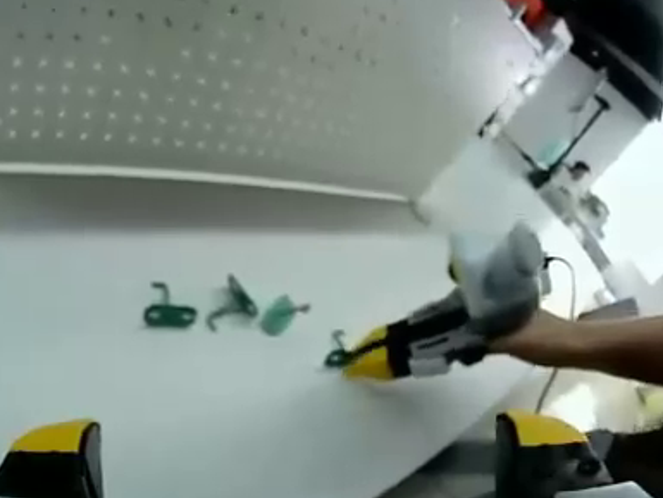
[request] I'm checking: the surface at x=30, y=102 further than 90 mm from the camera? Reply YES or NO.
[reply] YES
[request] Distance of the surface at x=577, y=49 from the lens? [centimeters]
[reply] ~369.4 cm
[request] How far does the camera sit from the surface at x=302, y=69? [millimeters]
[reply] ~354 mm
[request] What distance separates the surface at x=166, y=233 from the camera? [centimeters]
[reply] ~33.3 cm
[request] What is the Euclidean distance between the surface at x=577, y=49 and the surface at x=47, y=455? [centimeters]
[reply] ~583.9 cm
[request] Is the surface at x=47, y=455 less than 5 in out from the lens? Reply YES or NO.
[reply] YES
